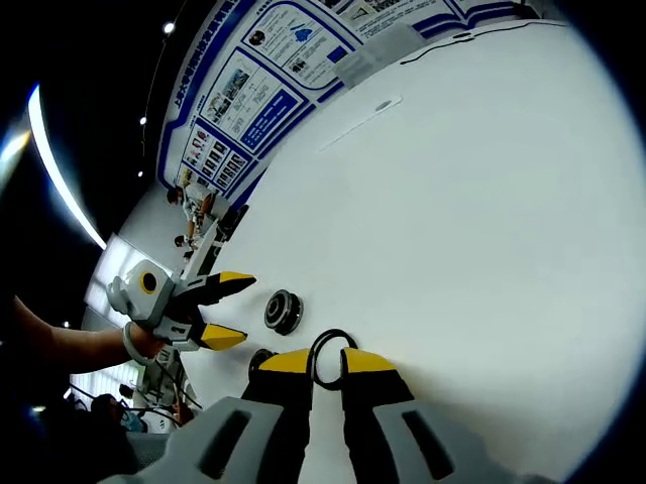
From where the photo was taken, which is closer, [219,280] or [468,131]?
[468,131]

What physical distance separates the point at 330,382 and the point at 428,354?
0.07m

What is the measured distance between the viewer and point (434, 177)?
161mm

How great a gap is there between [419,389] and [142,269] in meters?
0.29

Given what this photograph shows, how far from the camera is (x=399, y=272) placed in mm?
143

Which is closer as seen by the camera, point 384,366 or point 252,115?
point 384,366

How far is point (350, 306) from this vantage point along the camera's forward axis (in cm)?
15.9

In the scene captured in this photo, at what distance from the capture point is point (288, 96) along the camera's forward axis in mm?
1805

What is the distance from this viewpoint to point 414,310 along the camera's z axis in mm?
119

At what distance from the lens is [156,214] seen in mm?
3361

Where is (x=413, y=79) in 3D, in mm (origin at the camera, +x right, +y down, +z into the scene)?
(195, -386, 339)

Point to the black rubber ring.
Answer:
[315,355]

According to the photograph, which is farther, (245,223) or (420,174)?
(245,223)

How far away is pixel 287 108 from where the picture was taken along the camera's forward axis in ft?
6.38

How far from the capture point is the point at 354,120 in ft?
1.36

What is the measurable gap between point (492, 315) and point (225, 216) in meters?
2.49

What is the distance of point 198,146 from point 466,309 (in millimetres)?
3552

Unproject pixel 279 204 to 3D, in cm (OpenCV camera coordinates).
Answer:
(-10.4, -9.9, 45.1)
